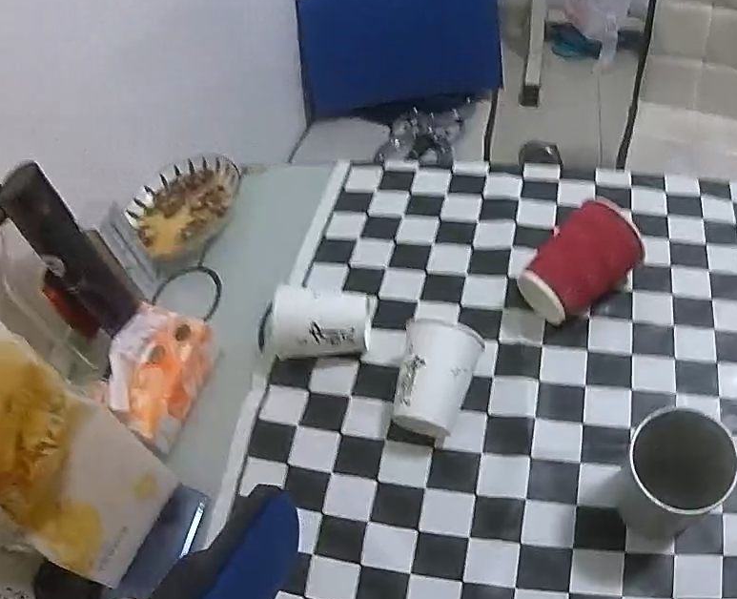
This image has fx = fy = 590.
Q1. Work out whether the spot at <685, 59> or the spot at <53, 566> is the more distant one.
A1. The spot at <685, 59>

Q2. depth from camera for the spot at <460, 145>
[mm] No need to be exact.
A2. 1195 millimeters

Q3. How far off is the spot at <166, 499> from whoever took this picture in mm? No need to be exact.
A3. 520 millimeters

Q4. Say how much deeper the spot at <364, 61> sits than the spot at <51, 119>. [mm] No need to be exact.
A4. 644 millimeters

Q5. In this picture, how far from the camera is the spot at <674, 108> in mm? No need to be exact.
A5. 1161 millimeters

